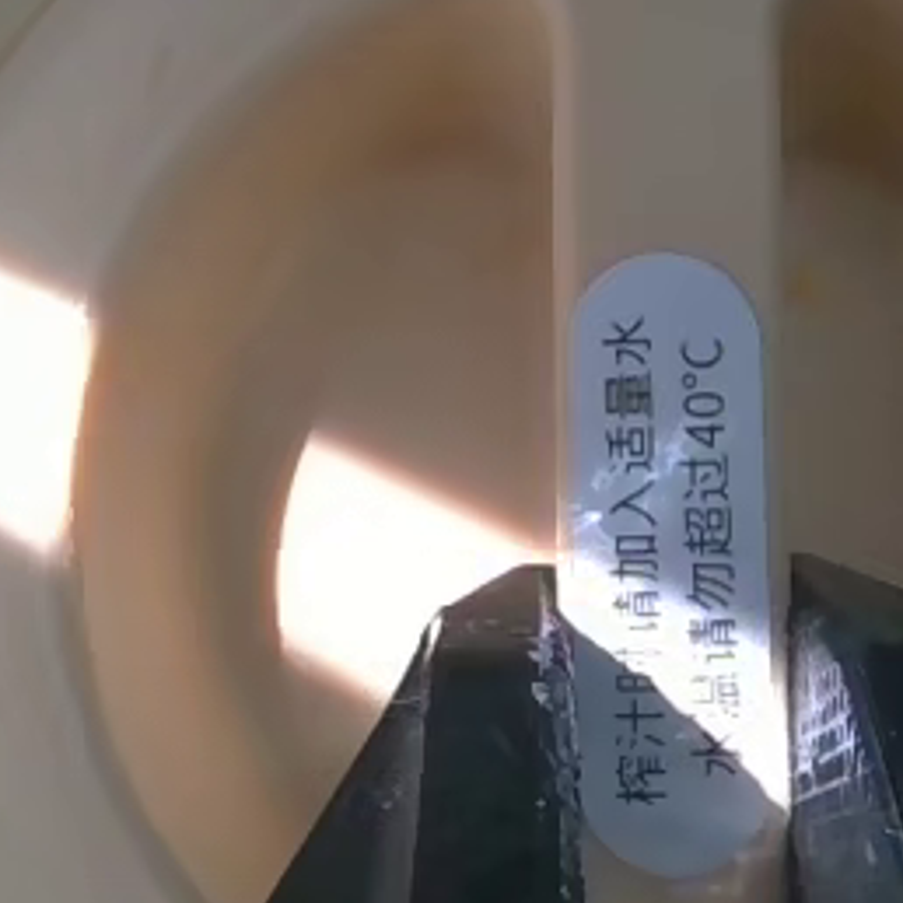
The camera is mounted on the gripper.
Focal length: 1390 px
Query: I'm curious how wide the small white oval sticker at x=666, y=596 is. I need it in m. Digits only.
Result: 0.013
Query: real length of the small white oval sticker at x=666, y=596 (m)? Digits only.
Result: 0.042
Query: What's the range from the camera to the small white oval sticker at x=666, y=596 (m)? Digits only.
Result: 0.090
